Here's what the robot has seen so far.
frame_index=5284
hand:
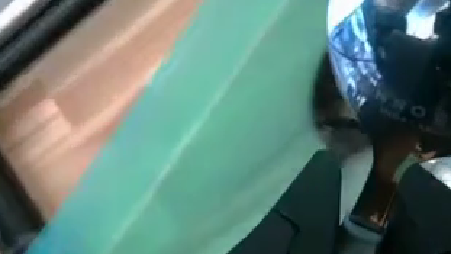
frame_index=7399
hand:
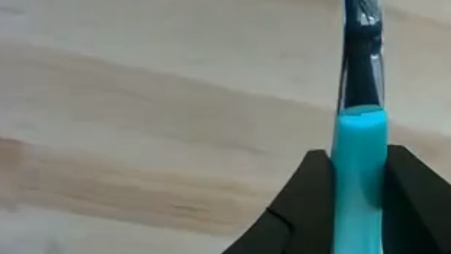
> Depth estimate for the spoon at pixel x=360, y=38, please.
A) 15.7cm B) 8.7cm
B
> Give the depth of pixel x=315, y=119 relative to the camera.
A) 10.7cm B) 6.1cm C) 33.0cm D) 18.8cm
D
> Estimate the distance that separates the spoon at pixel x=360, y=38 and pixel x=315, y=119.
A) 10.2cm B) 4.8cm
A
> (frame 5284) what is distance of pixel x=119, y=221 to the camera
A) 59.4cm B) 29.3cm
B
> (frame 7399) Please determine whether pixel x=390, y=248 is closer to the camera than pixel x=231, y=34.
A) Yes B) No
A
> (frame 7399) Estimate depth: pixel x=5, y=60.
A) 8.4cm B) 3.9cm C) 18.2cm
C
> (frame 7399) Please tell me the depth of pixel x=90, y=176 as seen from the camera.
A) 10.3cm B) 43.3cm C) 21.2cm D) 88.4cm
C
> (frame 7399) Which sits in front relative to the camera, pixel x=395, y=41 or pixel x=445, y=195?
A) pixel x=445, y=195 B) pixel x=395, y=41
A
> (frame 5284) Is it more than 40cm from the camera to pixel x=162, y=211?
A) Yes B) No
B
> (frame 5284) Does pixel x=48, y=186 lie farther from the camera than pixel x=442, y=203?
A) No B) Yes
B
